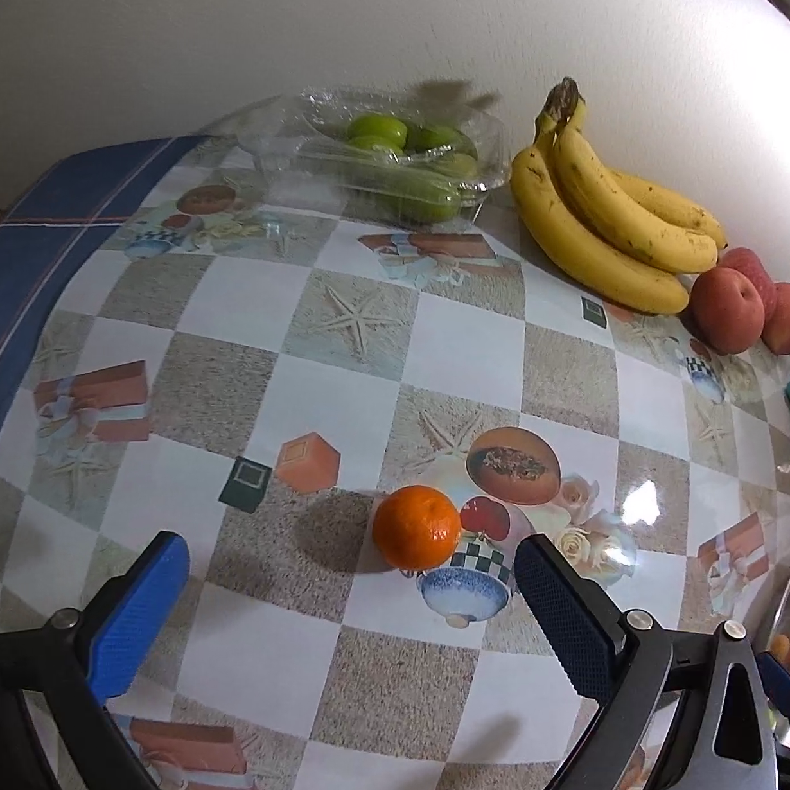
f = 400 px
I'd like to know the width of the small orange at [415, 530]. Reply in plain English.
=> 3.4 cm or so.
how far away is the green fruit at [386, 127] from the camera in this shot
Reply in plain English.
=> The depth is 25.5 cm.
